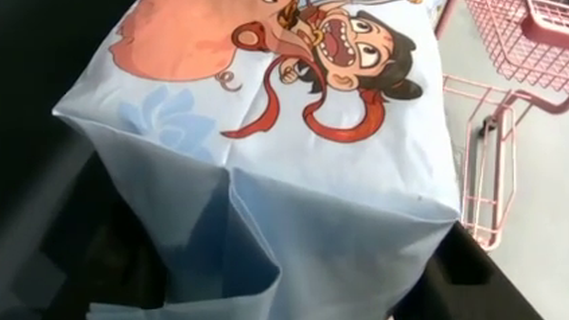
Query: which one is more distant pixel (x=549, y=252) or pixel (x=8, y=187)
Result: pixel (x=549, y=252)
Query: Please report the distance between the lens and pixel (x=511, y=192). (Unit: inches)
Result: 42.9 inches
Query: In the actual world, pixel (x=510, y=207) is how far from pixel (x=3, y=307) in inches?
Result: 43.5 inches
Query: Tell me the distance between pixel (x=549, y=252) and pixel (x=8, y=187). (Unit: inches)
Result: 44.2 inches
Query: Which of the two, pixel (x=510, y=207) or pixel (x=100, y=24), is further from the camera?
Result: pixel (x=510, y=207)
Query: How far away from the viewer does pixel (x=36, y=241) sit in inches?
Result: 6.9 inches
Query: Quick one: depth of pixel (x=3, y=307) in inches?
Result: 6.2 inches
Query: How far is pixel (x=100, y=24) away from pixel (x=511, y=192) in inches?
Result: 42.0 inches
